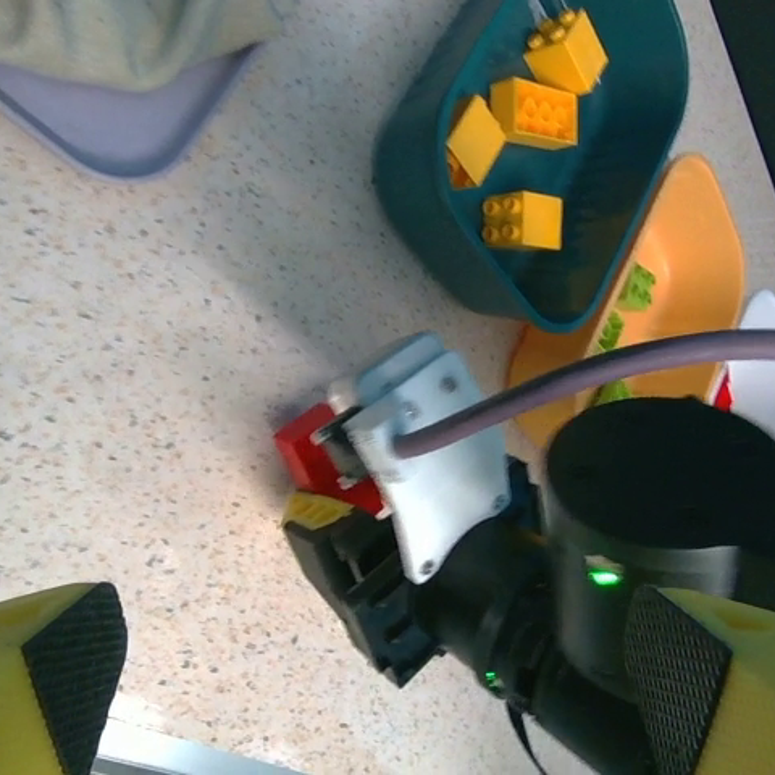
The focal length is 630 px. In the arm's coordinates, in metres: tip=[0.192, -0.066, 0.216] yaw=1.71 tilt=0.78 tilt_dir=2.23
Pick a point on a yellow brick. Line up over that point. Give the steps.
Yellow brick: at (565, 57)
Going straight down, the gripper lands at: (42, 424)
Offset right in the image ≈ 0.300 m
Offset up in the image ≈ 0.204 m
Image right, in the arm's axes = (cos(yaw), sin(yaw)) = (cos(1.71), sin(1.71)) = (-0.139, 0.990)
Image up, in the arm's axes = (-sin(yaw), cos(yaw)) = (-0.990, -0.139)
Move = offset right × image right + offset up × image up = 0.300 × (-0.139, 0.990) + 0.204 × (-0.990, -0.139) = (-0.244, 0.269) m
New position = tip + move = (0.192, -0.066) + (-0.244, 0.269) = (-0.052, 0.203) m
Length of the move = √((-0.244)² + 0.269²) = 0.363 m
Already lined up (within 0.02 m)? 0.363 ≥ 0.02, so no
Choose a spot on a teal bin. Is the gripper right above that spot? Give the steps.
Teal bin: at (551, 289)
Going straight down, the gripper lands at: (42, 424)
Offset right in the image ≈ 0.287 m
Offset up in the image ≈ 0.060 m
Image right, in the arm's axes = (cos(yaw), sin(yaw)) = (cos(1.71), sin(1.71)) = (-0.139, 0.990)
Image up, in the arm's axes = (-sin(yaw), cos(yaw)) = (-0.990, -0.139)
Move = offset right × image right + offset up × image up = 0.287 × (-0.139, 0.990) + 0.060 × (-0.990, -0.139) = (-0.099, 0.276) m
New position = tip + move = (0.192, -0.066) + (-0.099, 0.276) = (0.093, 0.210) m
Length of the move = √((-0.099)² + 0.276²) = 0.293 m
Lined up (within 0.02 m)? 0.293 ≥ 0.02, so no
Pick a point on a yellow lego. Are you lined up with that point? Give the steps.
Yellow lego: at (522, 218)
Going straight down, the gripper lands at: (42, 424)
Offset right in the image ≈ 0.259 m
Offset up in the image ≈ 0.101 m
Image right, in the arm's axes = (cos(yaw), sin(yaw)) = (cos(1.71), sin(1.71)) = (-0.139, 0.990)
Image up, in the arm's axes = (-sin(yaw), cos(yaw)) = (-0.990, -0.139)
Move = offset right × image right + offset up × image up = 0.259 × (-0.139, 0.990) + 0.101 × (-0.990, -0.139) = (-0.136, 0.242) m
New position = tip + move = (0.192, -0.066) + (-0.136, 0.242) = (0.056, 0.176) m
Length of the move = √((-0.136)² + 0.242²) = 0.278 m
Lined up (within 0.02 m)? 0.278 ≥ 0.02, so no
